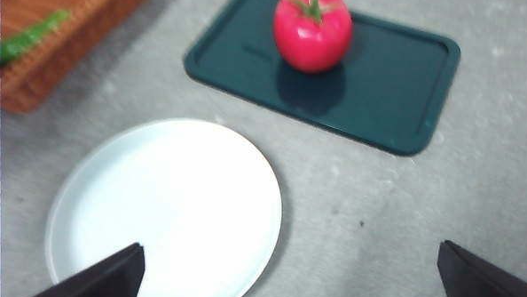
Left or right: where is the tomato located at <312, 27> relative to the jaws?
right

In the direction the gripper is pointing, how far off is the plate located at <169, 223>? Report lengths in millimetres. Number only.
190

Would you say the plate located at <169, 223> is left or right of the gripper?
left

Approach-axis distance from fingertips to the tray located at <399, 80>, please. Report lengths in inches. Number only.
12.2

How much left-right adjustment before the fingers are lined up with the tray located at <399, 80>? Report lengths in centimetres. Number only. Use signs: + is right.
+11.2

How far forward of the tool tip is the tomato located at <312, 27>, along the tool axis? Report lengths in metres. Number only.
0.282

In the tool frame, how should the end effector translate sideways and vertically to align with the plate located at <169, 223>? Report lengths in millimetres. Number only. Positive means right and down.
(-102, +100)

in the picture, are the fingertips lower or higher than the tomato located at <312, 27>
lower

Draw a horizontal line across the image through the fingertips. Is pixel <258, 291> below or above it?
below

